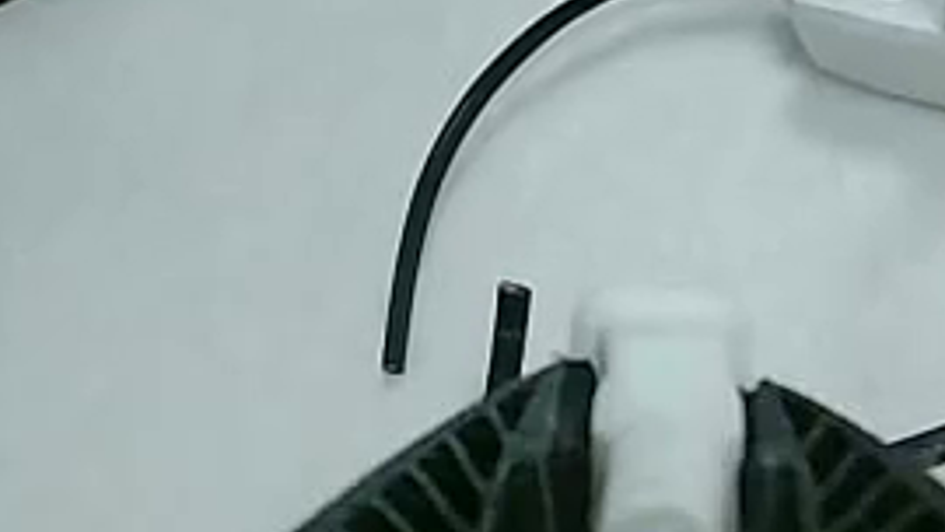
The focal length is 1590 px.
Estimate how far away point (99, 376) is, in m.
0.33
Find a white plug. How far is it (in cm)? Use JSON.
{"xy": [659, 365], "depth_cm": 13.9}
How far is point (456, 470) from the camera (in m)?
0.12
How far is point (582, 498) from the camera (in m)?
0.13
